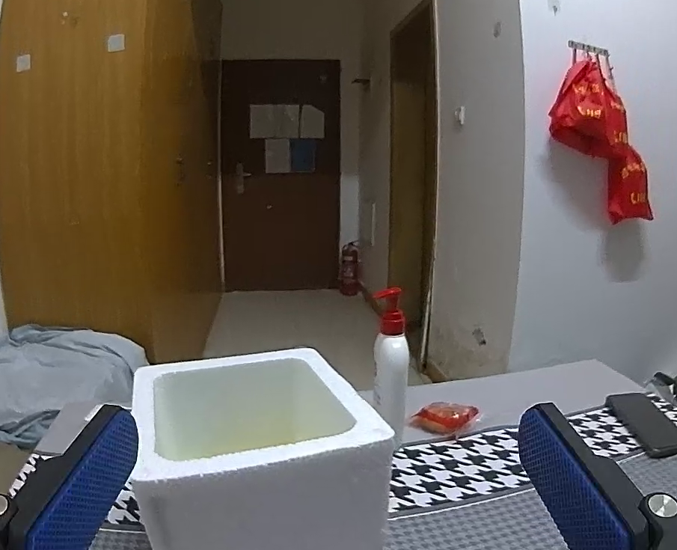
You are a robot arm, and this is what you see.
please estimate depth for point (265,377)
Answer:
~416 millimeters
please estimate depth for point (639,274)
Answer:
~1614 millimeters
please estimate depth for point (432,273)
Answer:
~2354 millimeters
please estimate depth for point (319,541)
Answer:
~283 millimeters
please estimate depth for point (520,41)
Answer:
~1360 millimeters
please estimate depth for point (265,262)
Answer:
~4037 millimeters
